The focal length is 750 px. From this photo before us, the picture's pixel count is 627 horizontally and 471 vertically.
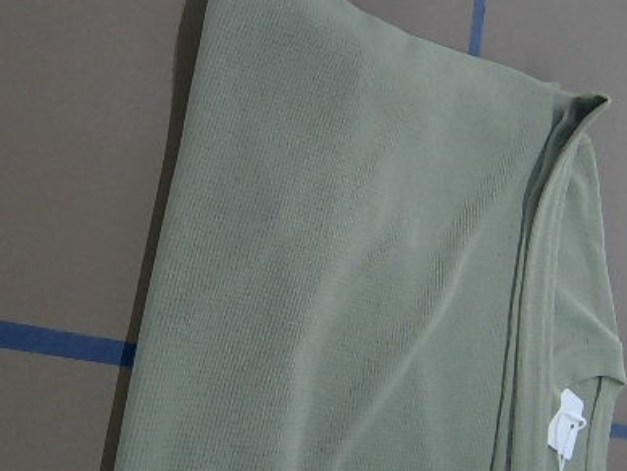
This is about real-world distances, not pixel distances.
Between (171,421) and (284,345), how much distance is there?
64 millimetres

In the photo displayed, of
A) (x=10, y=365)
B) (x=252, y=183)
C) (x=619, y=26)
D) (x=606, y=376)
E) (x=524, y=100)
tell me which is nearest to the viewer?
(x=10, y=365)

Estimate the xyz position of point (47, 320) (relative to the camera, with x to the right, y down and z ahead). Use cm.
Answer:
(-10.5, 3.3, 29.1)

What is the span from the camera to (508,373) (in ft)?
1.518

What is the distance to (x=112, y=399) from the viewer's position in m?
0.307

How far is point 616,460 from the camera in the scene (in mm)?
539

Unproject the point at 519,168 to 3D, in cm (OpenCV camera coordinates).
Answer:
(13.0, -4.3, 48.4)

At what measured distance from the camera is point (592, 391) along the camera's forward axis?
0.522 m

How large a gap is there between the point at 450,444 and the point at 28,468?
23.7cm

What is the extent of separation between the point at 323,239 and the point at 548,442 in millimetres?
219

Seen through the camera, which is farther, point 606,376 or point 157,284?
point 606,376

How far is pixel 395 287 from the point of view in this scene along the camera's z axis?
0.409 m

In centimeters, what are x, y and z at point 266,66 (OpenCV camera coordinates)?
(-2.3, -8.3, 36.3)

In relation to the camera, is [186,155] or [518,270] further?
[518,270]

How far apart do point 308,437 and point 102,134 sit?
175mm

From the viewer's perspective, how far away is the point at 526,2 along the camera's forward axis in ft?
1.641

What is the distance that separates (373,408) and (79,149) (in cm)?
20.0

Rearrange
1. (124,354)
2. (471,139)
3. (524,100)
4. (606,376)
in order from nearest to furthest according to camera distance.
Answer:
(124,354) → (471,139) → (524,100) → (606,376)

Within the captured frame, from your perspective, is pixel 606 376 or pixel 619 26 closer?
pixel 606 376

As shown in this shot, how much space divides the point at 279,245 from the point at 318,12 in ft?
0.411

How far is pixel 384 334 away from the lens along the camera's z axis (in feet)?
1.315

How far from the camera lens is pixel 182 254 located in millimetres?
327

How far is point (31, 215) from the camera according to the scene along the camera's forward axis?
0.288m
